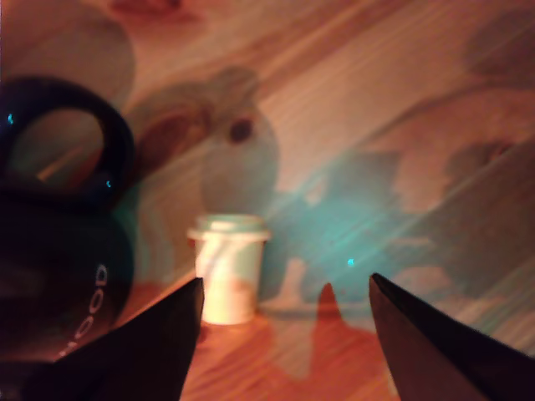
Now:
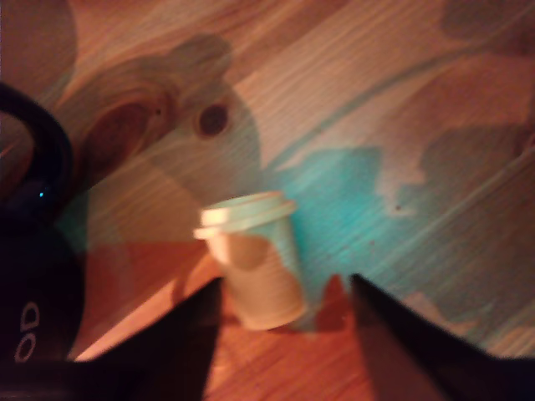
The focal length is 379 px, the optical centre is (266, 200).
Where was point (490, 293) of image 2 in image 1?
[463, 275]
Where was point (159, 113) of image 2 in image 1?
[197, 124]
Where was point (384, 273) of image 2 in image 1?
[377, 256]
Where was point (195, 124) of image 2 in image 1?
[226, 133]
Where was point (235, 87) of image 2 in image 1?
[259, 105]
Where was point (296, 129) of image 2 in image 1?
[307, 139]
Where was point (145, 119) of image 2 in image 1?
[186, 129]
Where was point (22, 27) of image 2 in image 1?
[89, 53]
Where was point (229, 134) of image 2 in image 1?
[253, 141]
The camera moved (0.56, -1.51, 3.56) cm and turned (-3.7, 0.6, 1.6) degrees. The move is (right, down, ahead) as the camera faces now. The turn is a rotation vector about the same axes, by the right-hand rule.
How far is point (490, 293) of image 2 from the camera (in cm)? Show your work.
Same point in image 1: (463, 275)
Lens distortion: small
With the camera's turn undone = (463, 275) rotated by (3.7, -0.6, -1.6) degrees = (458, 244)
Shift in y = 244 - 293 = -49 px
Pixels from centre = 244 - 200 = 44 px
Depth = (focal length · move down - pixels from centre · move ahead) / shift = (379 · (-1.51) - 44 · 3.56) / (-49) = (-572.29 - 156.64) / (-49) = -728.93 / (-49) = 14.9 cm
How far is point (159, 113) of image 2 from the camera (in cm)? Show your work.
Same point in image 1: (197, 124)
Lens distortion: small
With the camera's turn undone = (197, 124) rotated by (3.7, -0.6, -1.6) degrees = (189, 100)
Shift in x = 189 - 159 = 30 px
Pixels from centre = 189 - 266 = -77 px
Depth = (focal length · move right - pixels from centre · move ahead) / shift = (379 · 0.56 - (-77) · 3.56) / 30 = (212.24 - (-274.12)) / 30 = 486.36 / 30 = 16.2 cm
